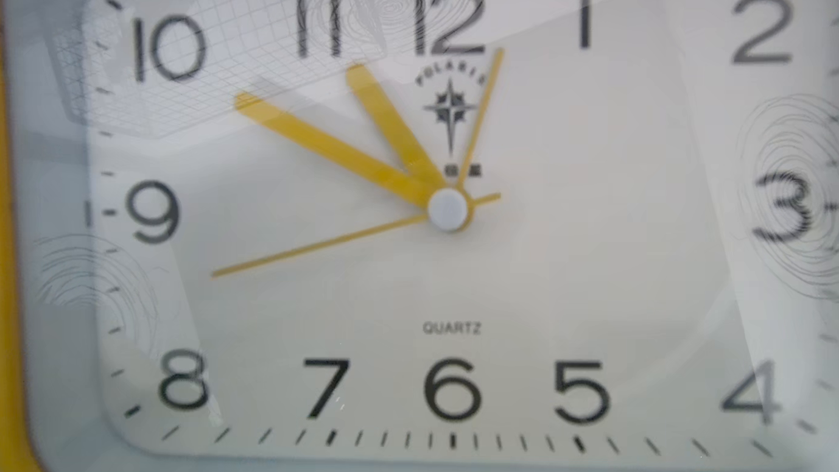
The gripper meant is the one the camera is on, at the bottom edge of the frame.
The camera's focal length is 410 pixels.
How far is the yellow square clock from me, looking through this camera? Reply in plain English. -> Judging by eye, the yellow square clock is 76 millimeters from the camera.
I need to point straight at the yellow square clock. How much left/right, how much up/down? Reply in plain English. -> Lining up the fingers on the yellow square clock means moving them 3 millimeters to the right and 75 millimeters up.
